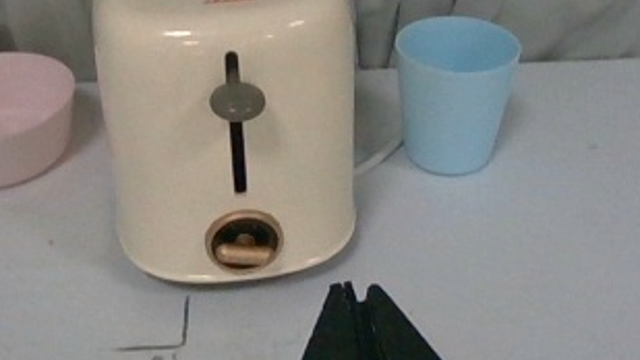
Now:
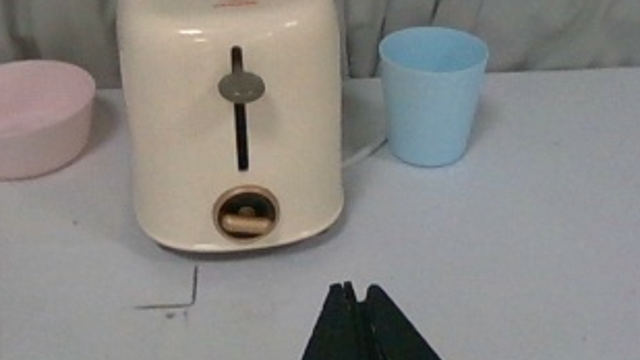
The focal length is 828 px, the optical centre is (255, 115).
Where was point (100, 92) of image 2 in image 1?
[81, 86]
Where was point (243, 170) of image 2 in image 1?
[240, 193]
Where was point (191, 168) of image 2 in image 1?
[181, 190]
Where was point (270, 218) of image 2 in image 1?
[271, 246]
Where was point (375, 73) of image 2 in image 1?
[390, 64]
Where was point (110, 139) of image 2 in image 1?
[93, 142]
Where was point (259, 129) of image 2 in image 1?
[259, 146]
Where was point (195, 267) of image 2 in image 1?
[186, 299]
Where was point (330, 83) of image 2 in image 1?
[340, 93]
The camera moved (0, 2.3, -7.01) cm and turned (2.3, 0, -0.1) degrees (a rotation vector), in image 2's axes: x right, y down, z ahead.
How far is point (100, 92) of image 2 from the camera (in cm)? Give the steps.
Same point in image 1: (81, 86)
Lens distortion: small
Corrected for the turn = (81, 86) rotated by (-2.3, 0, 0.1) degrees = (81, 119)
Shift in y = 119 - 92 = 27 px
Pixels from centre = 119 - 115 = 4 px
Depth = (focal length · move down - pixels from centre · move ahead) / shift = (828 · 2.3 - 4 · (-7.01)) / 27 = (1904.4 - (-28.04)) / 27 = 1932.44 / 27 = 71.6 cm
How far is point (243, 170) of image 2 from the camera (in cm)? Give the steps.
Same point in image 1: (240, 193)
Lens distortion: small
Corrected for the turn = (240, 193) rotated by (-2.3, 0, 0.1) degrees = (240, 227)
Shift in y = 227 - 170 = 57 px
Pixels from centre = 227 - 115 = 112 px
Depth = (focal length · move down - pixels from centre · move ahead) / shift = (828 · 2.3 - 112 · (-7.01)) / 57 = (1904.4 - (-785.12)) / 57 = 2689.52 / 57 = 47.2 cm
